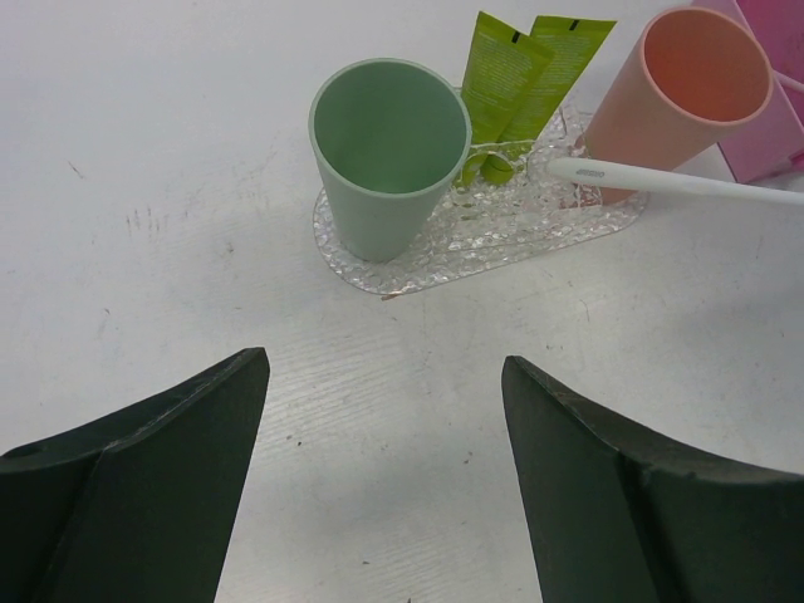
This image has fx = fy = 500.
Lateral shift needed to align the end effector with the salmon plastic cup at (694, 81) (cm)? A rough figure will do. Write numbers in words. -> Twenty-one centimetres to the right.
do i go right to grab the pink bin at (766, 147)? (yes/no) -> Yes.
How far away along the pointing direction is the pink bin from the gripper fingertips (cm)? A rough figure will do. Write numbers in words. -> Twenty-eight centimetres.
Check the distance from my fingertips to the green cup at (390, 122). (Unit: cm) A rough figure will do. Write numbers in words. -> Twenty-one centimetres.
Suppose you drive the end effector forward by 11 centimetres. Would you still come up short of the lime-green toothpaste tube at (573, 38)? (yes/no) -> Yes.
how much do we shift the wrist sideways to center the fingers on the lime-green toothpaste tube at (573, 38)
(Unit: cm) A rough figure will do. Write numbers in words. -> Ten centimetres to the right.
